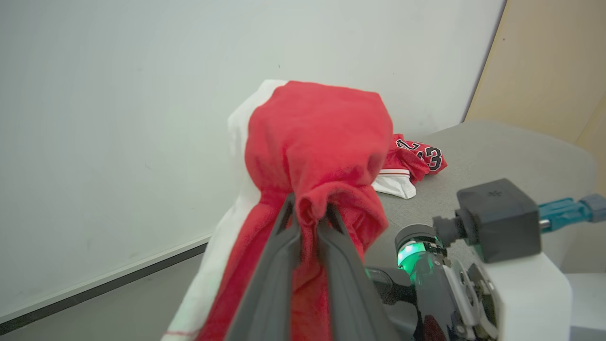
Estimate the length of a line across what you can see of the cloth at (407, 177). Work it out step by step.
Real size ≈ 13.9 cm
Endpoints: (400, 197), (422, 143)
Size in the image = √((422 − 400)² + (197 − 143)²) = 58 px
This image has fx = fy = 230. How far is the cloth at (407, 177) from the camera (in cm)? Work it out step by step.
Depth = focal length × real size / size in the image = 230 × 13.9 / 58 = 55.1 cm
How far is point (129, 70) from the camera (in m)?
0.505
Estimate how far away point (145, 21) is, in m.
0.481
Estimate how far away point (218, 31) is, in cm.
56.9
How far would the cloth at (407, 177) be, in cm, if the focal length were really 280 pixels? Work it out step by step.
Depth = focal length × real size / size in the image = 280 × 13.9 / 58 = 67.1 cm
